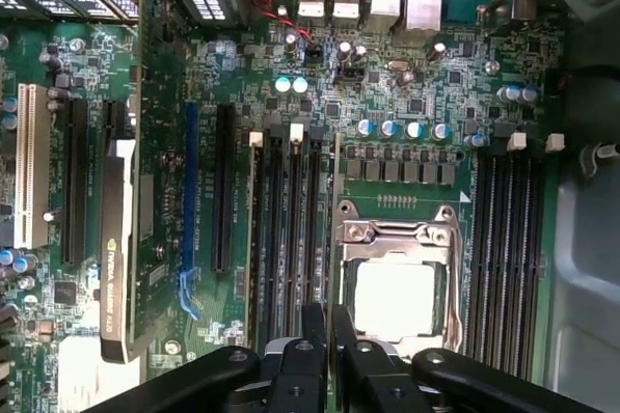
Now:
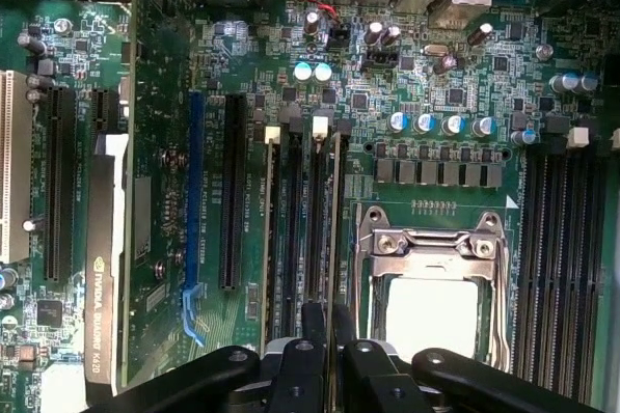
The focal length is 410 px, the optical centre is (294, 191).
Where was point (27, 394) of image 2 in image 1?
[46, 363]
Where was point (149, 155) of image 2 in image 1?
[151, 156]
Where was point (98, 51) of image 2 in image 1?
[107, 67]
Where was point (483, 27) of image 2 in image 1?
[437, 46]
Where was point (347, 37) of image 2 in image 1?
[320, 55]
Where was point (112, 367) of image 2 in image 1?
[122, 328]
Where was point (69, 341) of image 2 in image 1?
[81, 317]
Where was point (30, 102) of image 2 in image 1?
[49, 111]
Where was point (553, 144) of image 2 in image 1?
[499, 147]
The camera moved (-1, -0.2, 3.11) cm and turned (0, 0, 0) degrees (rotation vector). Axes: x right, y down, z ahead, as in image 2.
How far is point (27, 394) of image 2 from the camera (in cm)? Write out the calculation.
Same point in image 1: (46, 363)
Lens distortion: small
With the camera's turn undone = (46, 363) rotated by (0, 0, 0) degrees = (46, 363)
Shift in y = 363 - 394 = -31 px
Pixels from centre = 363 - 191 = 172 px
Depth = (focal length * move down - pixels from centre * move ahead) / shift = (410 * (-0.2) - 172 * 3.11) / (-31) = (-82 - 534.92) / (-31) = -616.92 / (-31) = 19.9 cm
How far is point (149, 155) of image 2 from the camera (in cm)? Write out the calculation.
Same point in image 1: (151, 156)
Lens distortion: small
With the camera's turn undone = (151, 156) rotated by (0, 0, 0) degrees = (151, 156)
Shift in x = 151 - 149 = 2 px, too small to triangulate
Estimated depth ≈ 13.7 cm
